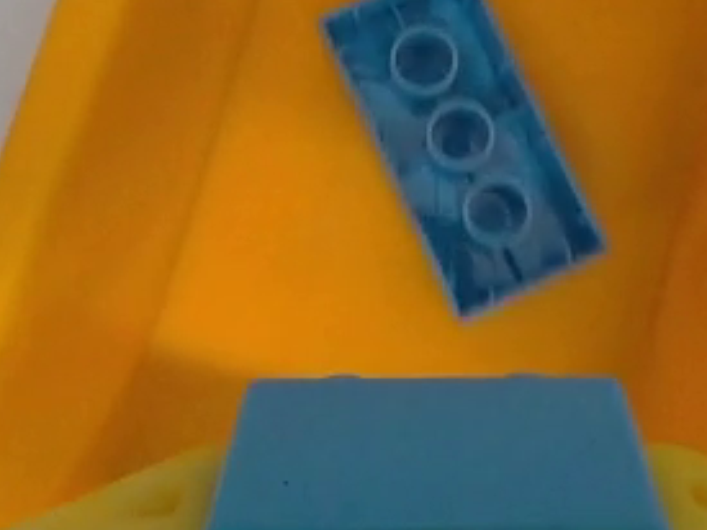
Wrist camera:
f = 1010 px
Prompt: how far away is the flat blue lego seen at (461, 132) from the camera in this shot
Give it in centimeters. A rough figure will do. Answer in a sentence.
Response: From where the picture was taken, the flat blue lego seen at (461, 132) is about 19cm away.

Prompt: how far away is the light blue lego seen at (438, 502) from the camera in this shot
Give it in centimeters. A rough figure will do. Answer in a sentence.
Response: From where the picture was taken, the light blue lego seen at (438, 502) is about 8cm away.

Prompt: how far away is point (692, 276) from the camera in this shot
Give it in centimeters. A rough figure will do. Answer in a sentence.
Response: From where the picture was taken, point (692, 276) is about 19cm away.

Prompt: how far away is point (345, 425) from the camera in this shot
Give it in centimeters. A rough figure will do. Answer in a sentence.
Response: From where the picture was taken, point (345, 425) is about 8cm away.

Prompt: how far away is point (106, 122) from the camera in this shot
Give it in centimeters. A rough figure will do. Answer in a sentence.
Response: From where the picture was taken, point (106, 122) is about 15cm away.

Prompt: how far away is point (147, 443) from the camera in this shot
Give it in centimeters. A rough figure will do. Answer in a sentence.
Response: From where the picture was taken, point (147, 443) is about 21cm away.

